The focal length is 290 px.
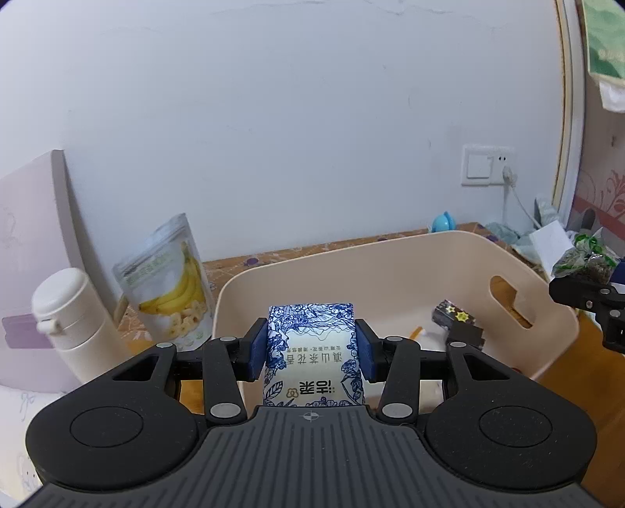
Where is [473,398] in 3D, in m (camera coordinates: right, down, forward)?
(0.041, 0.036, 0.060)

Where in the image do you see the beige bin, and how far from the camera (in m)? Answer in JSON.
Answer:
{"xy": [391, 270], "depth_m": 0.322}

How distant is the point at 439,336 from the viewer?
0.329m

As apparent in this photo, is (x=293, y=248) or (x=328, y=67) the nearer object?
(x=328, y=67)

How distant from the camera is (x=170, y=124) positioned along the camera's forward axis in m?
0.405

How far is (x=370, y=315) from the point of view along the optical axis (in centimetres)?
34.6

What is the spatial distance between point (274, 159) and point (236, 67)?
172mm

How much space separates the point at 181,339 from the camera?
0.328 metres

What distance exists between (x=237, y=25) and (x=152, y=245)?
14.31 inches

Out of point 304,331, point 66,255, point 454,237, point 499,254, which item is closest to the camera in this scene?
point 304,331

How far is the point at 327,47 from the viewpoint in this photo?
0.389 metres

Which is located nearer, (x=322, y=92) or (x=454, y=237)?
(x=454, y=237)

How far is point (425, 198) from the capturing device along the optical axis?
0.559m

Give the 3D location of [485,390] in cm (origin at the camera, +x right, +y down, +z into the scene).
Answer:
(4.6, 3.5, 6.2)

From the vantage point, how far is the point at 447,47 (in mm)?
407

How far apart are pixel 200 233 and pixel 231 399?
0.486 meters

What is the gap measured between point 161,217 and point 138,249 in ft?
0.737

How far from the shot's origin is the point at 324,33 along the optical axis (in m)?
0.375

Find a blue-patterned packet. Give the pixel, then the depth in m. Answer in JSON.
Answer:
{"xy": [313, 348], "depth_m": 0.131}
